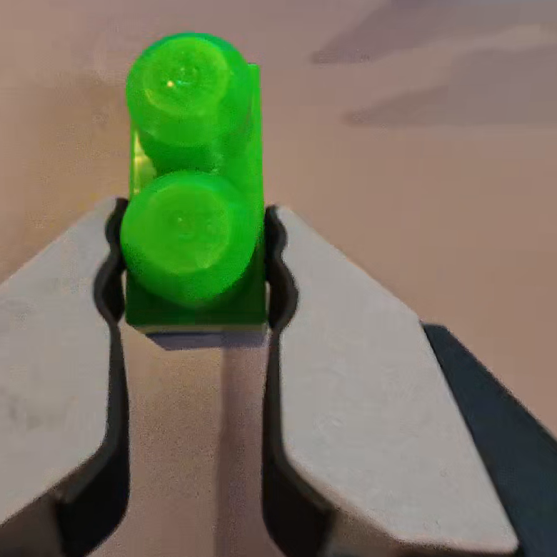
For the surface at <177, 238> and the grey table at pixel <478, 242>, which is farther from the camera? the grey table at pixel <478, 242>
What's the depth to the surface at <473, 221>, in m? Around 0.261 m.
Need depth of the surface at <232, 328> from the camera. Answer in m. Somewhere near 0.131 m.
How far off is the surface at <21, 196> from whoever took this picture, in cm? Looks like 26.1 cm.
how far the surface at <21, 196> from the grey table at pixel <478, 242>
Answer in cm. It's about 20.8 cm.
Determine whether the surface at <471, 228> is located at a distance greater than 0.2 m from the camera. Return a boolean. True
